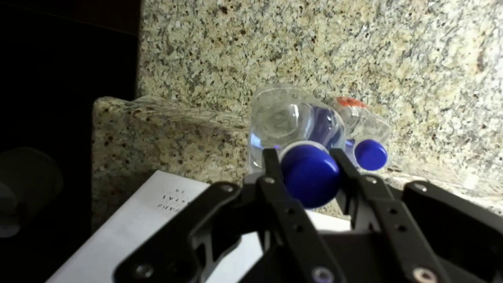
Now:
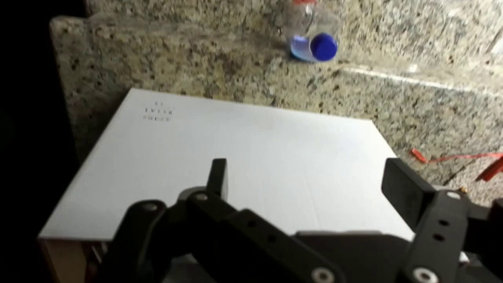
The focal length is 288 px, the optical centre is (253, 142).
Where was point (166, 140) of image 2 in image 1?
hidden
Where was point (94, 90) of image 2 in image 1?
[121, 167]
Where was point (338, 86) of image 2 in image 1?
hidden
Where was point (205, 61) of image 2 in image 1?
[236, 153]
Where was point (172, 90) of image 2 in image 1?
[198, 177]
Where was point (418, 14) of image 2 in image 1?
[483, 126]
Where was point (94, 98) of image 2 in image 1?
[119, 176]
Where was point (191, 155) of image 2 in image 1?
hidden
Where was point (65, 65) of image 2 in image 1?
[99, 141]
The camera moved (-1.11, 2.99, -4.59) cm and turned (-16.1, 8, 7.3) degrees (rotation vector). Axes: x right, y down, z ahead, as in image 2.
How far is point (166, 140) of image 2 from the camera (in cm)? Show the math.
In image 1: hidden, so can't triangulate
Estimated depth ≈ 34.6 cm
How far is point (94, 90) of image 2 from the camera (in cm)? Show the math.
In image 1: (121, 167)
Lens distortion: small
Corrected for the turn = (121, 167) rotated by (16.1, -8, -7.3) degrees = (67, 105)
Disparity in x = 67 − 94 = -27 px
Pixels from centre = 67 − 253 = -186 px
Depth = (focal length × move right − pixels from centre × move ahead) ÷ disparity = (288 × (-1.11) − (-186) × (-4.59)) ÷ (-27) = (-319.68 − 853.74) ÷ (-27) = -1173.42 ÷ (-27) = 43.5 cm
